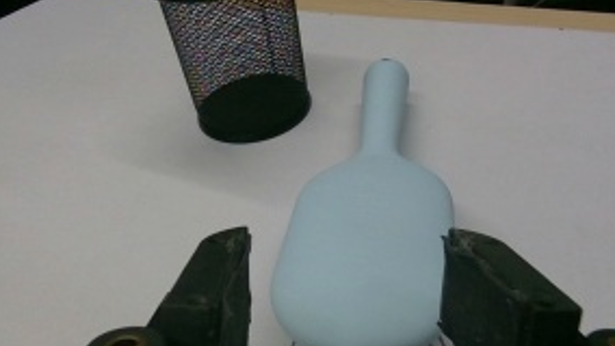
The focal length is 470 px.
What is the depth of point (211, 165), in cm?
30.5
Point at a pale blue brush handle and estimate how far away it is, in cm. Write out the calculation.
Position in the image: (386, 74)
Endpoints: (362, 105), (403, 109)
Span in the image = √((403 − 362)² + (109 − 105)²) = 41 px
Actual span ≈ 2.4 cm
Distance from the camera = focal length × actual span / span in the image = 470 × 2.4 / 41 = 27.5 cm
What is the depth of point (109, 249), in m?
0.262
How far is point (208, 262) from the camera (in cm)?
8.5
